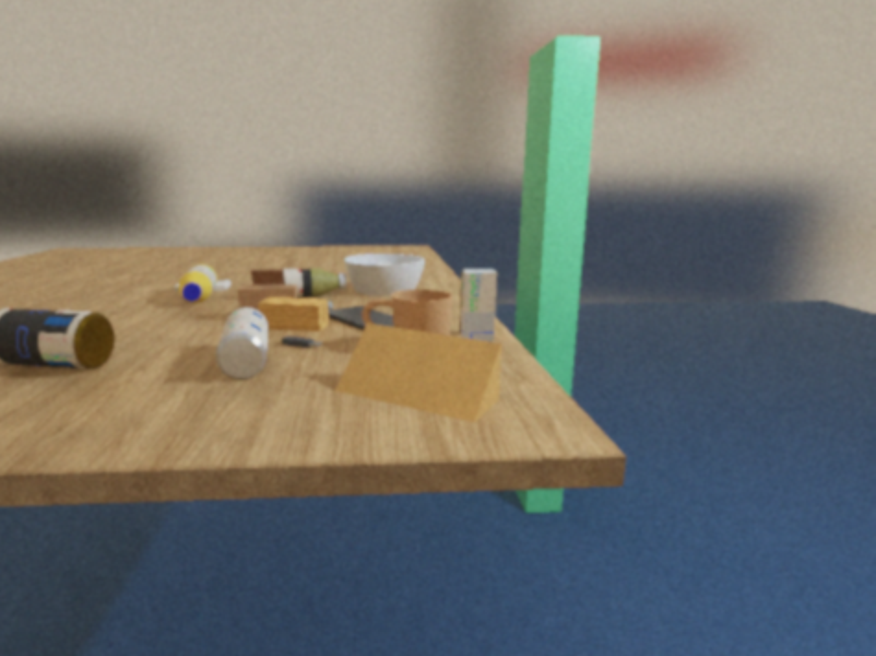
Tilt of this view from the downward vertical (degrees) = 75
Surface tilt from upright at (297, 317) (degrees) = 0
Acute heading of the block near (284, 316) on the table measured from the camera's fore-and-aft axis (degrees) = 84
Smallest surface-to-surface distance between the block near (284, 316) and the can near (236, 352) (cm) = 8.1
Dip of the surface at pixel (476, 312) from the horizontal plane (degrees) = 90
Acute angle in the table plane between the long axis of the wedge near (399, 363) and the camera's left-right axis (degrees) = 27
